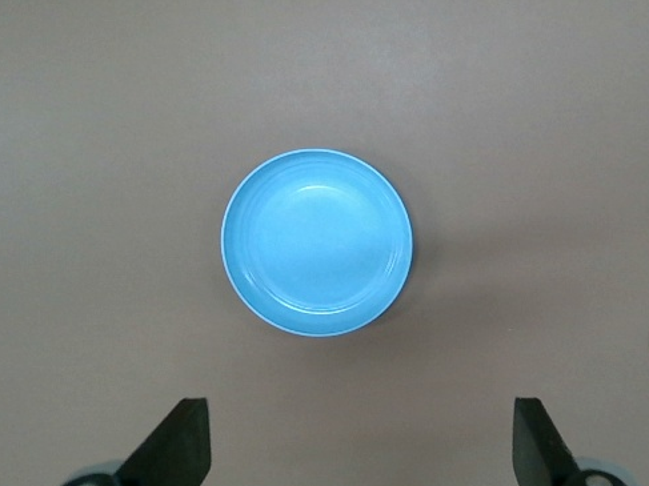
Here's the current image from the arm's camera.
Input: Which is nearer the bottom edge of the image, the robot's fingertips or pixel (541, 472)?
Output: Pixel (541, 472)
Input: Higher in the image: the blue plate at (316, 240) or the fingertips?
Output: The blue plate at (316, 240)
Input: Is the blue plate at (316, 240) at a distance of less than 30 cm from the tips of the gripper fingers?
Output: No
